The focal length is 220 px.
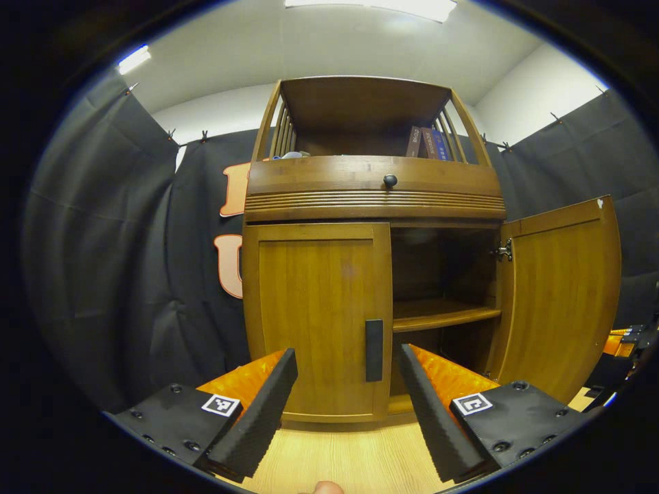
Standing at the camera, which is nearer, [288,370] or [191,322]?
[288,370]

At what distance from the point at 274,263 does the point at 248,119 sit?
4.624 ft

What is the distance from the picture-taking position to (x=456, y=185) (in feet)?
1.288

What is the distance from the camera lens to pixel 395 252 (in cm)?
71.0

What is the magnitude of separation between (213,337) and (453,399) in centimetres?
114.2

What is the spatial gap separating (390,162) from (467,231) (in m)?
0.259

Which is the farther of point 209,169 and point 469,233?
point 209,169

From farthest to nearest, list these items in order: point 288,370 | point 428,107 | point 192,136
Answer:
point 192,136 > point 428,107 > point 288,370

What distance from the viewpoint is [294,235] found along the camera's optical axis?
0.392 meters

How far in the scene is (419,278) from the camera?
0.708 metres

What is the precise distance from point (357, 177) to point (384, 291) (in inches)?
9.87

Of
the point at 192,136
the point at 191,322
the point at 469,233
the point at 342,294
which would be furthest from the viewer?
the point at 192,136

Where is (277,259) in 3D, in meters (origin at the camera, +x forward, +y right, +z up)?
(0.389, -0.094, -0.024)

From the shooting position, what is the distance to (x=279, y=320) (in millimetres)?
376

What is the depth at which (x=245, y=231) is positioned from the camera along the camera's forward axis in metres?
0.397

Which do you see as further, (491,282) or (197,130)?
(197,130)

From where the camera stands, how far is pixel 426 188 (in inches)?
15.58

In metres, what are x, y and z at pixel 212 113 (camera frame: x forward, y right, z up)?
(1.257, -0.967, 1.204)

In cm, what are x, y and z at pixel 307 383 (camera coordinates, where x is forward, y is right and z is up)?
(35.9, -5.1, -31.0)

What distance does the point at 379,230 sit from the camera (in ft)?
1.270

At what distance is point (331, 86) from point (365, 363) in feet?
2.874

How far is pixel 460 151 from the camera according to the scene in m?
0.524

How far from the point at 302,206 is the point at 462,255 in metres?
0.496
